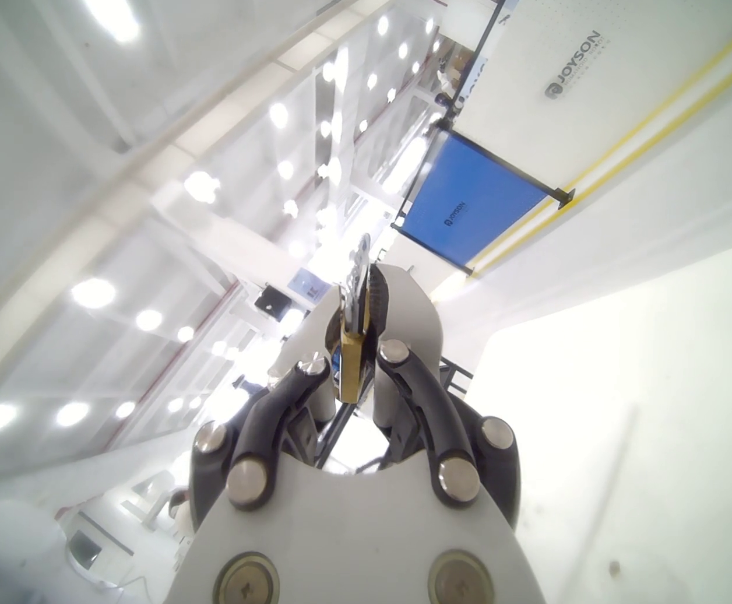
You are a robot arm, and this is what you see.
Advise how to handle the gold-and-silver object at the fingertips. Keep a firm, steady grip on it so that it doesn't slip out and fall.
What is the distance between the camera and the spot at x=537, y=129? Around 197 cm
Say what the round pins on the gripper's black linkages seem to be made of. They seem to be made of silvery metal.
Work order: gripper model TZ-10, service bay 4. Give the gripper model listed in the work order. The gripper model listed is TZ-10.
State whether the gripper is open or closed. Closed on an object.
